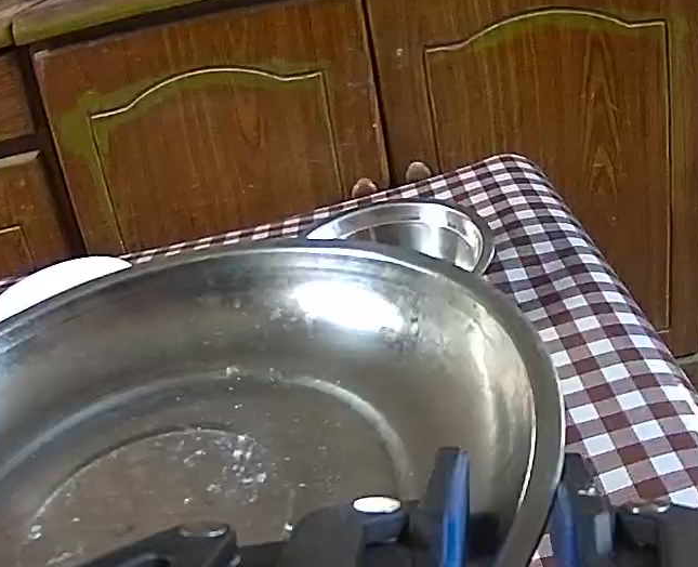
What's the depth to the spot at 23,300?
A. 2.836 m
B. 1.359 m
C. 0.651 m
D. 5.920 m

C.

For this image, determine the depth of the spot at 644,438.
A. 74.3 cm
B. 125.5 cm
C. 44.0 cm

C.

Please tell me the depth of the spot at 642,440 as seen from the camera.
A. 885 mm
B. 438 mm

B.

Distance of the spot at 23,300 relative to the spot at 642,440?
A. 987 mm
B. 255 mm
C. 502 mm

C.

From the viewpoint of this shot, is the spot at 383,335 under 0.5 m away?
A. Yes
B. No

A.

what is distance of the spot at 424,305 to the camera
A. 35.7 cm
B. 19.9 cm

B.

